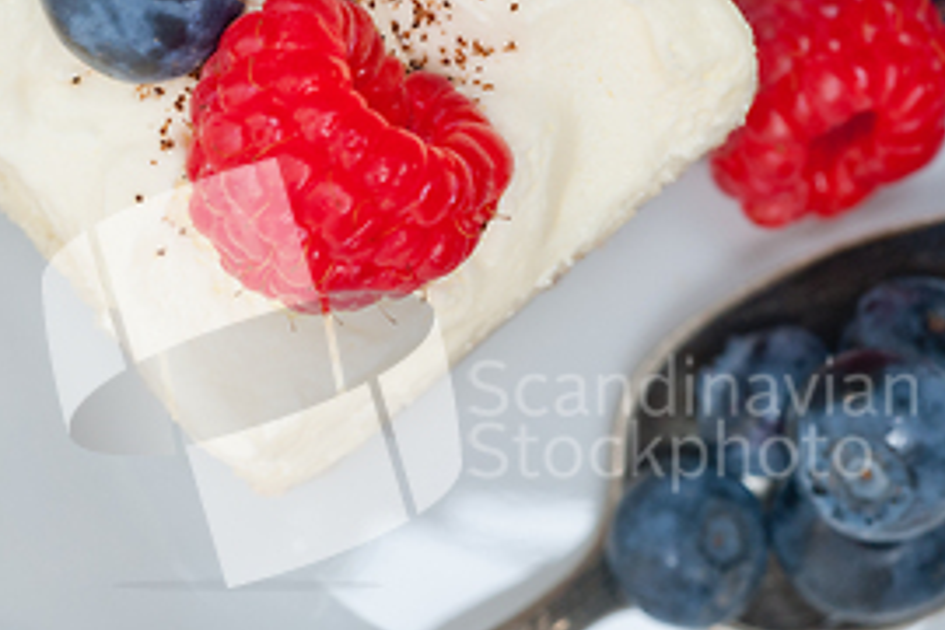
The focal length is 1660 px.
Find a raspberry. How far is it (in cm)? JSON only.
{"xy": [337, 159], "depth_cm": 10.8}
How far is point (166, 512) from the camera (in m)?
0.145
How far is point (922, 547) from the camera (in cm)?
13.9
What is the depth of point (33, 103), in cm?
12.4
